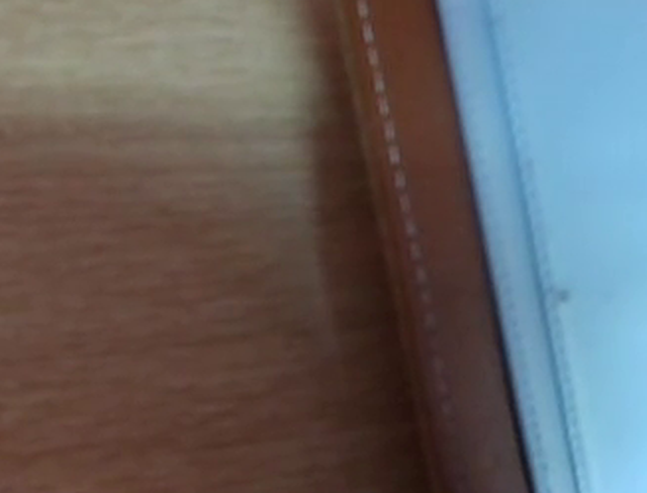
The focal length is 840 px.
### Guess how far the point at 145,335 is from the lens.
4.0 inches.

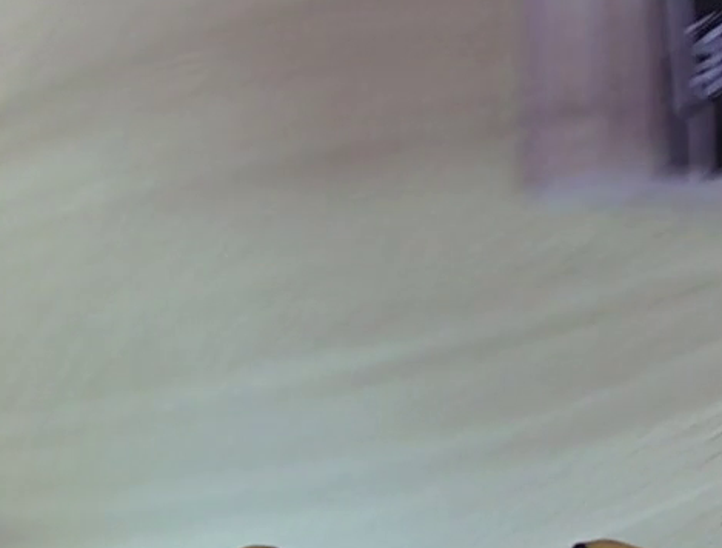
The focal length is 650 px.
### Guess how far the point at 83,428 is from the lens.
9.5 inches.

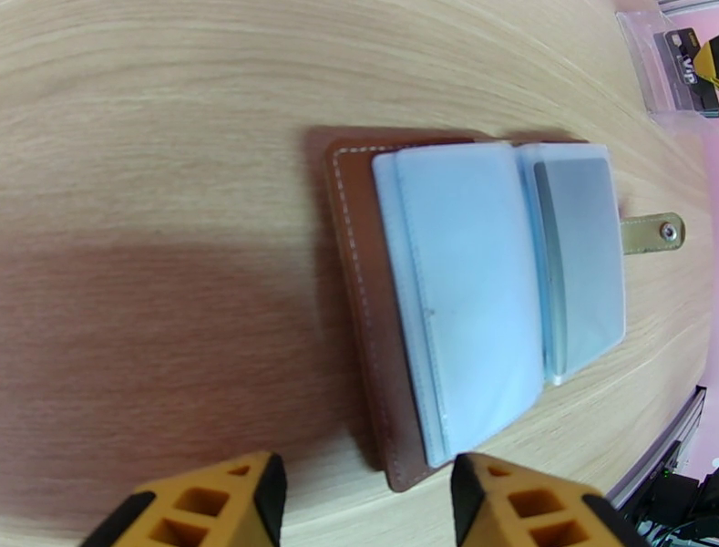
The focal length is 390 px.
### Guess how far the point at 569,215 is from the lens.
5.2 inches.

